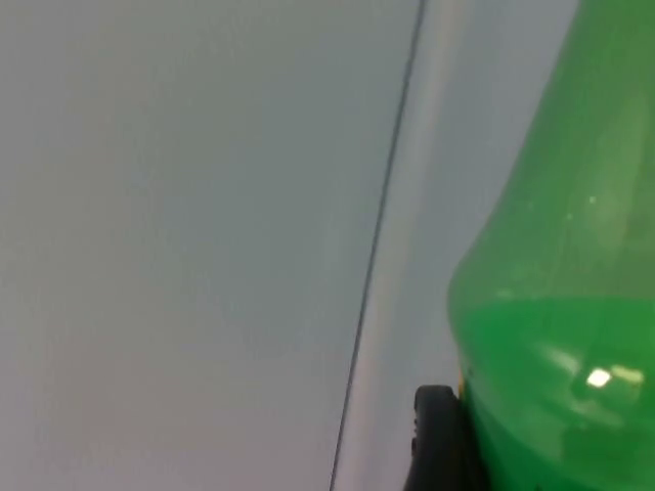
Say which is nearer to the lens: the surface at (x=154, y=223) or the surface at (x=294, y=437).
Should be the surface at (x=154, y=223).
Say which is nearer to the lens: the surface at (x=383, y=437) or the surface at (x=95, y=234).
Should be the surface at (x=95, y=234).
Say which is nearer to the lens: the surface at (x=261, y=366) or the surface at (x=53, y=323).
Should be the surface at (x=53, y=323).
Where along the depth axis is the surface at (x=316, y=395), counting from the camera?
It's 34 cm away.
For the log: distance between the surface at (x=154, y=223) and the surface at (x=53, y=323)?
Looks like 6 cm.
What is the Euclidean distance between the surface at (x=383, y=437) and the surface at (x=261, y=366)?
Best guess: 10 cm.
how far apart the surface at (x=95, y=234) and the surface at (x=316, y=395)
approx 15 cm
